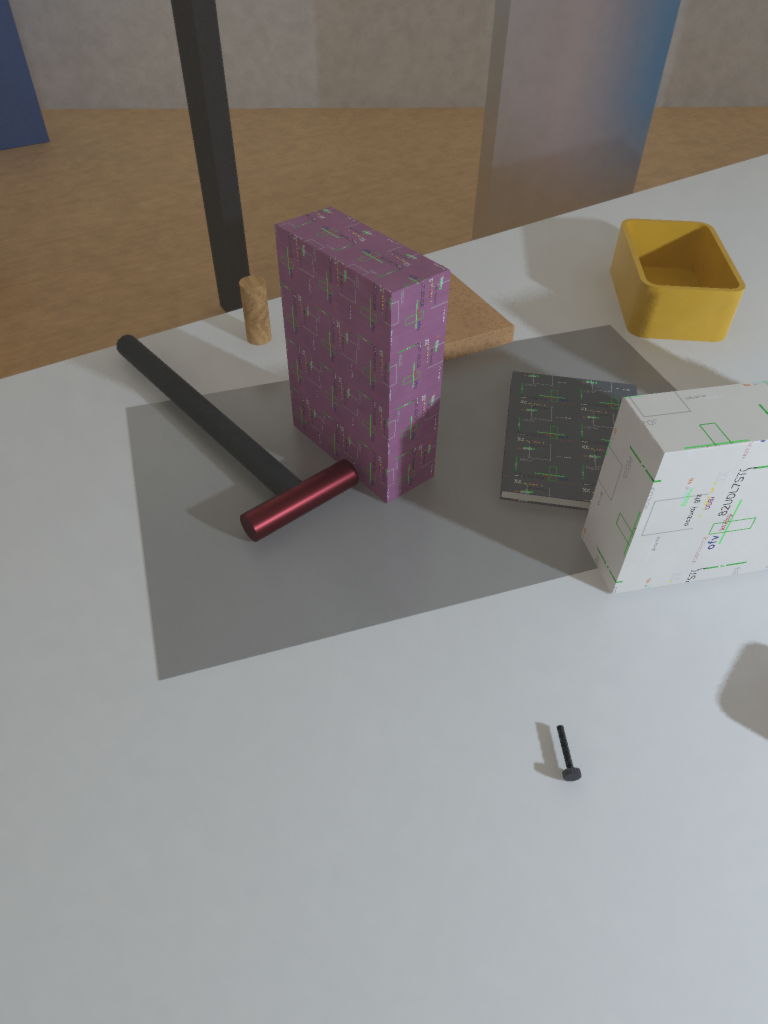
* **the box at 363,346 camera range:** 56.8 cm
* **camera distance the bin at 675,265 minus the cylinder at 255,310:** 17.1 cm
* **more remote of the bolt at 570,769 and pixel 568,305:** pixel 568,305
* **range to pixel 672,280:** 95.8 cm
